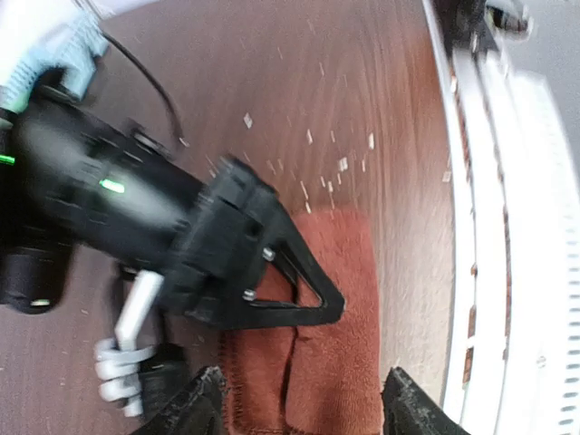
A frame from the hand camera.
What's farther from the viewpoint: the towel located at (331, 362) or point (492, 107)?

Point (492, 107).

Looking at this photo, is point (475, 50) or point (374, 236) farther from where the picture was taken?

Point (475, 50).

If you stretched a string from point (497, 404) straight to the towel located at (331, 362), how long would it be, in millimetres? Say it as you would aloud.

One hundred twenty-seven millimetres.

